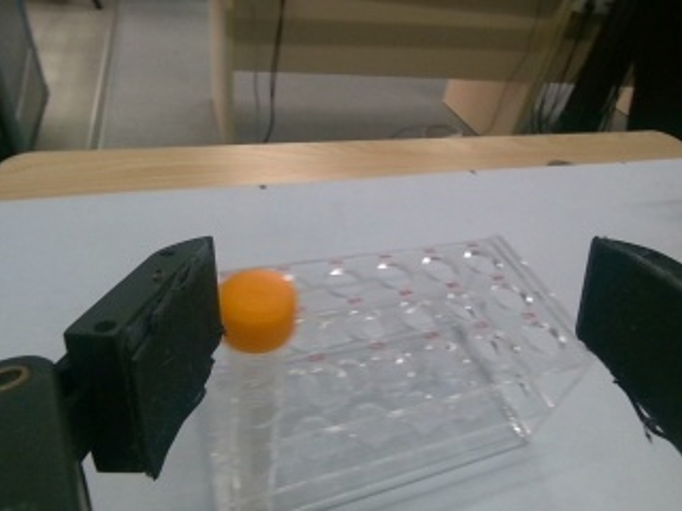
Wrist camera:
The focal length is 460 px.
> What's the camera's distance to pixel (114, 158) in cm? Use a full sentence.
From the lens, pixel (114, 158) is about 40.7 cm away.
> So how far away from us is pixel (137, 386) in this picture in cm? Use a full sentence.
The camera sees pixel (137, 386) at a depth of 6.5 cm.
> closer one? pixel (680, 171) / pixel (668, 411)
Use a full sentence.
Pixel (680, 171) and pixel (668, 411) differ in depth, and the closer of them is pixel (668, 411).
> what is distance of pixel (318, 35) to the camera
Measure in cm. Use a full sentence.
Pixel (318, 35) lies at roughly 142.5 cm from the camera.
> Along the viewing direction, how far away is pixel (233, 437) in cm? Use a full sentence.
As far as I can tell, pixel (233, 437) is 14.5 cm from the camera.
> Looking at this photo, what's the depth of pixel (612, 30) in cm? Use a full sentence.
Seen from the camera, pixel (612, 30) lies at a depth of 130.7 cm.
